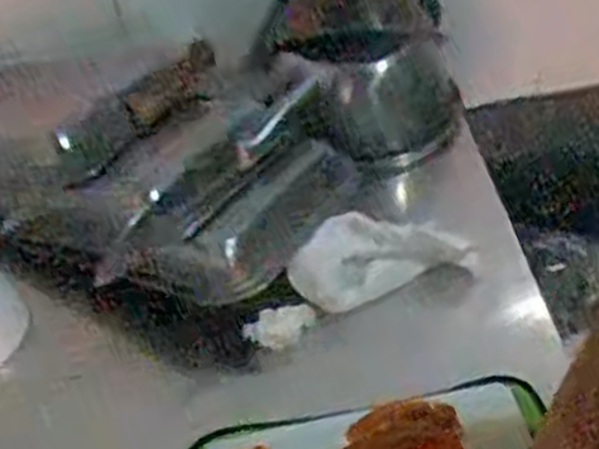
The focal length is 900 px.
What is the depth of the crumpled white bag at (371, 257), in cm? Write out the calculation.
Endpoints: (295, 291), (462, 237)
Actual span ≈ 15.9 cm
Apparent span = √((462 − 295)² + (291 − 237)²) = 176 px
Distance = focal length × actual span / apparent span = 900 × 15.9 / 176 = 81.3 cm
